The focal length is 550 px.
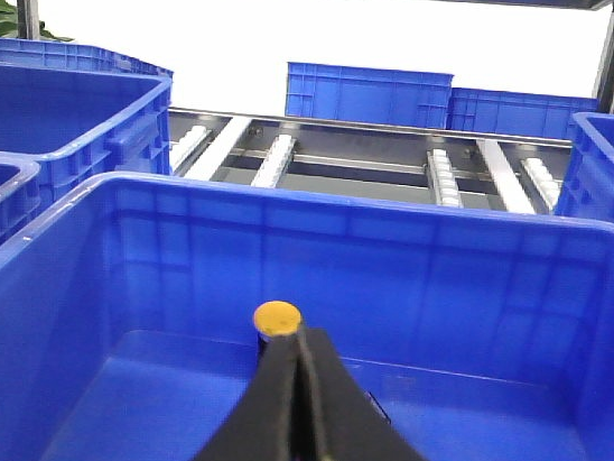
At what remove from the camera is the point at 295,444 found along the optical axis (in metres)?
0.09

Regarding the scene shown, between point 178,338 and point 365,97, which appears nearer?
point 178,338

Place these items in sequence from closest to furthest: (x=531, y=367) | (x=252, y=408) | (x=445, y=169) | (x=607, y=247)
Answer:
(x=252, y=408), (x=607, y=247), (x=531, y=367), (x=445, y=169)

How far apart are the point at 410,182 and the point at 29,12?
1197 millimetres

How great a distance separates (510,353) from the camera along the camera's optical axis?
46.4 cm

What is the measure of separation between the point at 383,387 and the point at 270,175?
450 mm

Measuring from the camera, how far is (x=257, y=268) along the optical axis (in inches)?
18.27

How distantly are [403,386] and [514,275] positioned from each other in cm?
13.0

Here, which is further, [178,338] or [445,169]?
[445,169]

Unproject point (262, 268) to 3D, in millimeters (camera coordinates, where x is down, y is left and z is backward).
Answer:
(32, 37, -463)

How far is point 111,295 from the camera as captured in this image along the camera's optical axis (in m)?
0.48

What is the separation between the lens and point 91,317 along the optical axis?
1.459 feet

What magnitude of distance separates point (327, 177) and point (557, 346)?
2.154ft

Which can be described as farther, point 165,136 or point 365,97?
point 365,97

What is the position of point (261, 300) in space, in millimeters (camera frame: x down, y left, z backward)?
(61, 40, -479)

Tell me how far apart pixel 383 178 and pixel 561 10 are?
737 mm

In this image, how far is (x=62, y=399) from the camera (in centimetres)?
41.0

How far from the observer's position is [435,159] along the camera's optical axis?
3.079 feet

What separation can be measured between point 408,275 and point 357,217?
65 mm

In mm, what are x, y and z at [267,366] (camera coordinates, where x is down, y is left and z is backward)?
(24, 7, -97)

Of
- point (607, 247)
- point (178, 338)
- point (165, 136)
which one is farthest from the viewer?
point (165, 136)

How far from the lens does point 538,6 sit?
53.93 inches

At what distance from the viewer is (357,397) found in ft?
0.29
